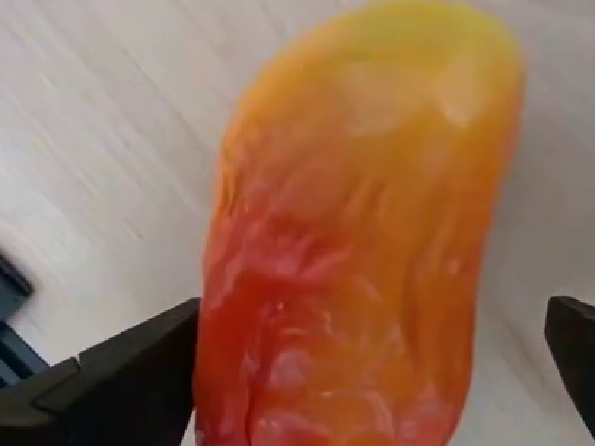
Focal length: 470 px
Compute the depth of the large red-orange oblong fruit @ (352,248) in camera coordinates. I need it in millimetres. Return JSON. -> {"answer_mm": 73}
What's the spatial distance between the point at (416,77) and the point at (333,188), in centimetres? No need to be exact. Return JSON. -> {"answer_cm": 2}
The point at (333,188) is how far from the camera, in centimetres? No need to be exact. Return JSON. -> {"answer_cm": 7}
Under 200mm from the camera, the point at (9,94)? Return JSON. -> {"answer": true}
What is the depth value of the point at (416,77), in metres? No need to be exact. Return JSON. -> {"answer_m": 0.07}
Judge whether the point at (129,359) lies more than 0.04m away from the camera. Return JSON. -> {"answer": true}
